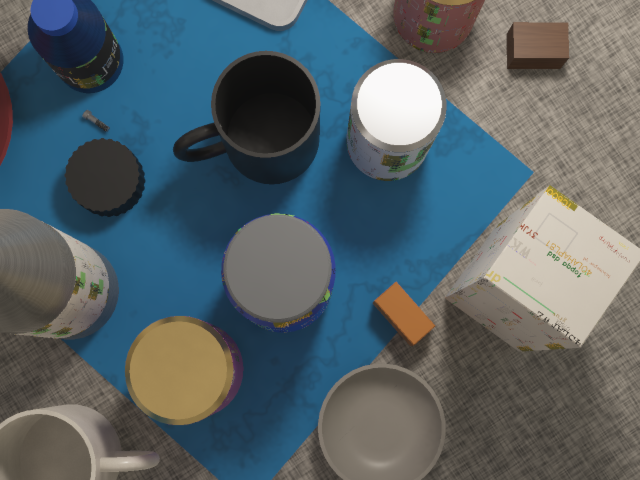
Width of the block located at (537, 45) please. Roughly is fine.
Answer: roughly 0.05m
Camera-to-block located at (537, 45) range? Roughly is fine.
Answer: roughly 0.82m
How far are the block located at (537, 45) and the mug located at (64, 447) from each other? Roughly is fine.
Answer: roughly 0.48m
